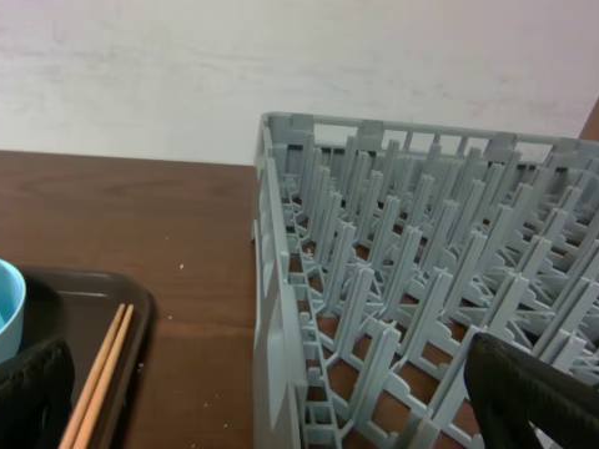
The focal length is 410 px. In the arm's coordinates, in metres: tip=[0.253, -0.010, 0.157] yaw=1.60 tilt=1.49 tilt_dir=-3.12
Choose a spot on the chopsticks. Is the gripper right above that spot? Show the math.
Chopsticks: pixel (101, 367)
Spot straight below the gripper: below the image
Gap right in the image ≈ -0.099 m
Gap up in the image ≈ 0.126 m
Image right, in the arm's axes = (cos(yaw), sin(yaw)) = (cos(1.60), sin(1.60)) = (-0.029, 1.000)
Image up, in the arm's axes = (-sin(yaw), cos(yaw)) = (-1.000, -0.029)
Move = gap right × image right + gap up × image up = -0.099 × (-0.029, 1.000) + 0.126 × (-1.000, -0.029) = (-0.123, -0.103) m
Target = tip + move = (0.253, -0.010) + (-0.123, -0.103) = (0.130, -0.113) m
Distance to move = √((-0.123)² + (-0.103)²) = 0.160 m
Lined up (within 0.02 m)? 0.160 ≥ 0.02, so no
